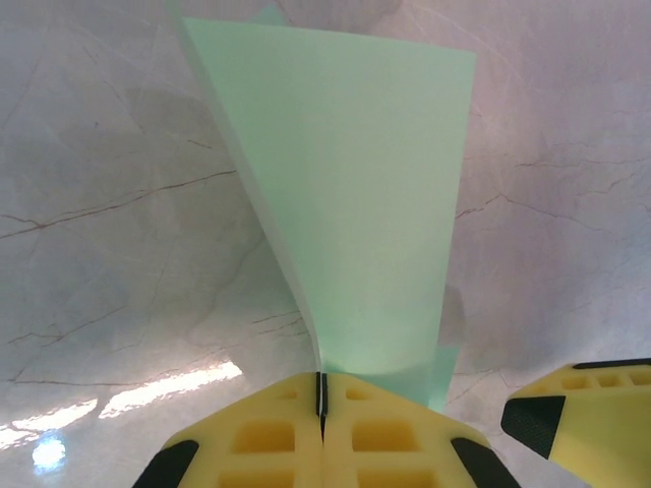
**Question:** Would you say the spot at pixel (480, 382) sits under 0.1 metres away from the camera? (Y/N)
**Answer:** N

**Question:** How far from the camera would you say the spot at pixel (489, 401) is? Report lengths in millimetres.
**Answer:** Approximately 197 millimetres

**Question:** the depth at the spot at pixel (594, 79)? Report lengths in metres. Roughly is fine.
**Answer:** Approximately 0.20 metres

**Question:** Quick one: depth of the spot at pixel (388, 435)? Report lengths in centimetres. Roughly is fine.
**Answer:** Approximately 7 centimetres

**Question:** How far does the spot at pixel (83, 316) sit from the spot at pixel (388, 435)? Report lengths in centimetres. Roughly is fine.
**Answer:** Approximately 8 centimetres

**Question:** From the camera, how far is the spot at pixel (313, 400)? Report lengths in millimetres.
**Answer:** Approximately 76 millimetres

